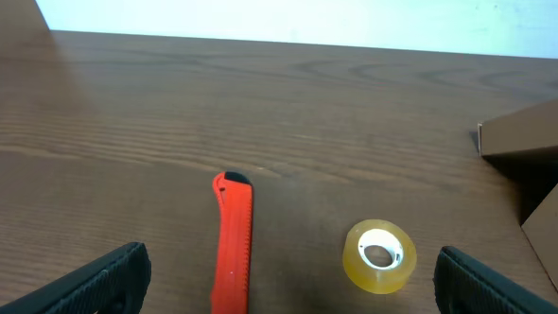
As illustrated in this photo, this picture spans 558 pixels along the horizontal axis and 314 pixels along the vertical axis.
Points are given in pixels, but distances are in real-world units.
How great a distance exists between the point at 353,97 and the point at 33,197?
15.11 inches

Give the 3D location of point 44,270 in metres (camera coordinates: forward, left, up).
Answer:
(0.244, 0.182, -0.089)

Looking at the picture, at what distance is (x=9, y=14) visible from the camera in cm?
56.4

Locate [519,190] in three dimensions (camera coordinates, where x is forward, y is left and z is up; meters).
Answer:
(0.300, -0.244, -0.034)

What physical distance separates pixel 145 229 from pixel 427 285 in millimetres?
236

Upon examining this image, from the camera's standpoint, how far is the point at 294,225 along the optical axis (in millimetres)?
274

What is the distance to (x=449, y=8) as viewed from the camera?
485 millimetres

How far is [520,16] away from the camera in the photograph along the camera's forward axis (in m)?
0.48

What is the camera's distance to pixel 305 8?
20.45 inches

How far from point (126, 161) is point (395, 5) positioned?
1.531 ft

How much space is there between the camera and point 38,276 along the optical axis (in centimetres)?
24.1

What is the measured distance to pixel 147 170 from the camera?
32.6cm

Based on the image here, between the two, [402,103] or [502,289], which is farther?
[402,103]

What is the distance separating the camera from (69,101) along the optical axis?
1.399ft

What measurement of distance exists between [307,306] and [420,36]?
49.4cm

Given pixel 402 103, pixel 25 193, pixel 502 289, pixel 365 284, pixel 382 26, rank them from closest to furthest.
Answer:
pixel 502 289 → pixel 365 284 → pixel 25 193 → pixel 402 103 → pixel 382 26

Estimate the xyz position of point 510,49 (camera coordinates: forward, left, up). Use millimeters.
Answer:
(516, -405, 188)

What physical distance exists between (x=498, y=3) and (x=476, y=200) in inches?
14.78

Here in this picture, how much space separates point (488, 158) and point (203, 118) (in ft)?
1.11

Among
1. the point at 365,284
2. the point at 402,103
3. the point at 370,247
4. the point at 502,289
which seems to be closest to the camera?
the point at 502,289

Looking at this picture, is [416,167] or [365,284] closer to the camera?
[365,284]

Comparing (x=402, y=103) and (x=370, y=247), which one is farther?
(x=402, y=103)

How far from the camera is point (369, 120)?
1.277 ft
